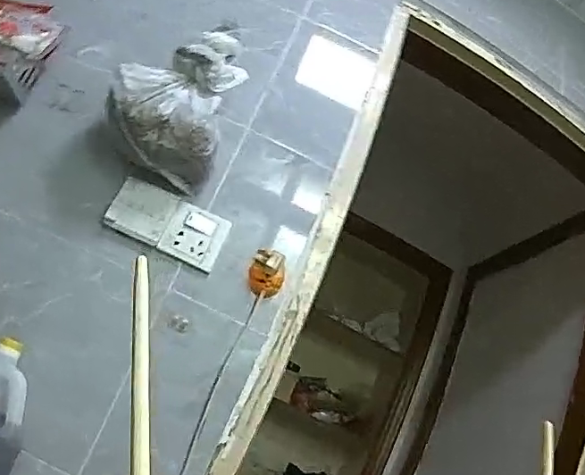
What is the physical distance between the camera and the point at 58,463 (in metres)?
0.642

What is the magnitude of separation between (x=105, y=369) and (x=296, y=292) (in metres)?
0.304

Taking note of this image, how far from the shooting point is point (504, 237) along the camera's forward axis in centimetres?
204.9

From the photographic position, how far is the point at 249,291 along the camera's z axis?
0.803m

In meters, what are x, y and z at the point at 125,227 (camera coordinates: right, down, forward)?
(-0.239, -0.018, 0.770)

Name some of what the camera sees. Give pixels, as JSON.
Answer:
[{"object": "pale wooden chopstick", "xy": [139, 384]}]

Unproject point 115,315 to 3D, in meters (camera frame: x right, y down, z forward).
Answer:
(-0.246, 0.107, 0.731)

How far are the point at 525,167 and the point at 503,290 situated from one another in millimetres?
513

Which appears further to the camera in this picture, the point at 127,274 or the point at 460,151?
the point at 460,151

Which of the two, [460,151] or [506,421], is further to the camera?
[460,151]

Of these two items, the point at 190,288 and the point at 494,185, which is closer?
the point at 190,288

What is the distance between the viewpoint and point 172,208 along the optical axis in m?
0.799

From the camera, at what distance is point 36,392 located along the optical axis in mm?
663

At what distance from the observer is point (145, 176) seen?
802 mm

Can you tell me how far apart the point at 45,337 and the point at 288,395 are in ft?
4.987

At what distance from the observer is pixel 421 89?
1.665 m

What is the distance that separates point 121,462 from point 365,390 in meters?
1.681

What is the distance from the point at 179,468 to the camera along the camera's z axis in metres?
0.696
